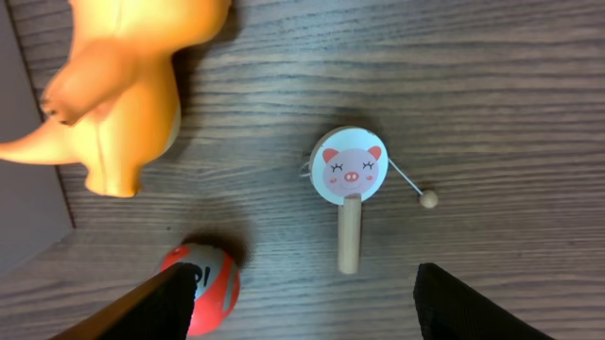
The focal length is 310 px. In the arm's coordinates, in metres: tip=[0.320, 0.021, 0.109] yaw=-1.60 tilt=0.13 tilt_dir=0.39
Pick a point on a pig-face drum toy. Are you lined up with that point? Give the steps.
Pig-face drum toy: at (350, 157)
Going straight down, the gripper lands at: (308, 179)
Gap right in the image ≈ 0.024 m
Gap up in the image ≈ 0.014 m
Image right, in the arm's axes = (cos(yaw), sin(yaw)) = (cos(-1.60), sin(-1.60)) = (-0.029, -1.000)
Image up, in the arm's axes = (-sin(yaw), cos(yaw)) = (1.000, -0.029)
Move = gap right × image right + gap up × image up = 0.024 × (-0.029, -1.000) + 0.014 × (1.000, -0.029) = (0.013, -0.024) m
Target = tip + move = (0.320, 0.021) + (0.013, -0.024) = (0.333, -0.003) m
Length of the move = √(0.013² + (-0.024)²) = 0.027 m
Lined up (within 0.02 m)? 0.027 ≥ 0.02, so no
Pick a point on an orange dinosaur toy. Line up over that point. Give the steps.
Orange dinosaur toy: at (110, 104)
Going straight down, the gripper lands at: (308, 179)
Gap right in the image ≈ -0.091 m
Gap up in the image ≈ 0.046 m
Image right, in the arm's axes = (cos(yaw), sin(yaw)) = (cos(-1.60), sin(-1.60)) = (-0.029, -1.000)
Image up, in the arm's axes = (-sin(yaw), cos(yaw)) = (1.000, -0.029)
Move = gap right × image right + gap up × image up = -0.091 × (-0.029, -1.000) + 0.046 × (1.000, -0.029) = (0.049, 0.090) m
Target = tip + move = (0.320, 0.021) + (0.049, 0.090) = (0.369, 0.111) m
Length of the move = √(0.049² + 0.090²) = 0.102 m
Lined up before moving (within 0.02 m)? 0.102 ≥ 0.02, so no
